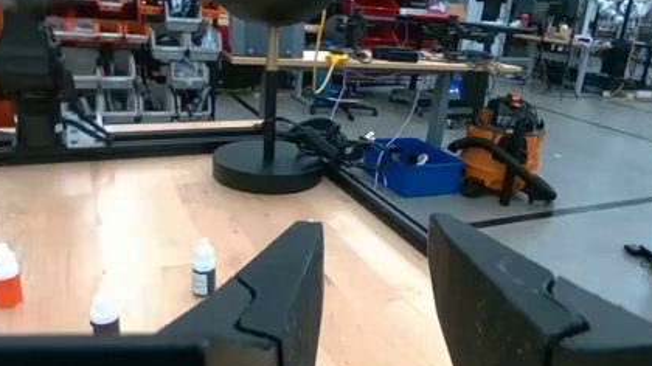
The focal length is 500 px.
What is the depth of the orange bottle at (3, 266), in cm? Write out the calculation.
Physical size ≈ 5.1 cm
Edges: (1, 243), (9, 308)
Size in the image = √((9 - 1)² + (308 - 243)²) = 65 px
Depth = focal length × physical size / size in the image = 500 × 5.1 / 65 = 39.2 cm
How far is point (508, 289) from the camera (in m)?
0.071
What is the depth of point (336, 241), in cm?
53.9
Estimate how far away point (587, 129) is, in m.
4.713
